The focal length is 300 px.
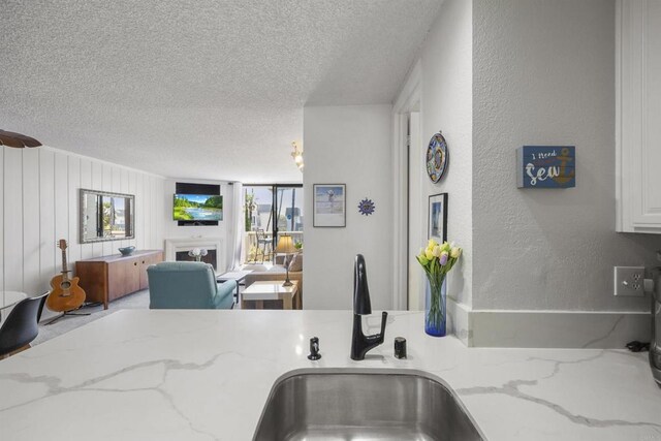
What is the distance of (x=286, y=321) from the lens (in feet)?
4.03

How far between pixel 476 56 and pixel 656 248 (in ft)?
2.89

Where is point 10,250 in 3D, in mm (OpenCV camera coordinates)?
(-3837, 359, 3545)

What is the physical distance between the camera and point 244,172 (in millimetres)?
5926

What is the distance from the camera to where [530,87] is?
1012 millimetres

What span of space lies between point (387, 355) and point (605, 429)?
496 millimetres

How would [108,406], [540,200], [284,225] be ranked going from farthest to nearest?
[284,225]
[540,200]
[108,406]

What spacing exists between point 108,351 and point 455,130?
56.8 inches

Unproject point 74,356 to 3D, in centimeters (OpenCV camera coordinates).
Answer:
(-79, 42, 91)

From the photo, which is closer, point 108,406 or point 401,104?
point 108,406

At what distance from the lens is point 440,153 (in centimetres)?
127

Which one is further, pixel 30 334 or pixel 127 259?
pixel 127 259

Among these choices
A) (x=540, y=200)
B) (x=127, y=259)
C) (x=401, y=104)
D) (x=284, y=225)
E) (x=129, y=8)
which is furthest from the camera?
(x=284, y=225)

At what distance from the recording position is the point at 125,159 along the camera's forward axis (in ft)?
15.3

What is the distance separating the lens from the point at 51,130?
310 centimetres

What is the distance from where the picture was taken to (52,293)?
381cm

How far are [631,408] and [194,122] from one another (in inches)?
128

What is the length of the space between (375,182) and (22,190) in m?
4.36

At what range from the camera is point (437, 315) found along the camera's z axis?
1.08 metres

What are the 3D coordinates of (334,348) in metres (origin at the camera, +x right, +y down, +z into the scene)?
(0.01, 0.42, 0.97)

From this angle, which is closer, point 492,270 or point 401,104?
point 492,270

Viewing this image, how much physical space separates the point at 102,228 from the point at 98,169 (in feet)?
3.17

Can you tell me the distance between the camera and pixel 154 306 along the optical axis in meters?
3.01
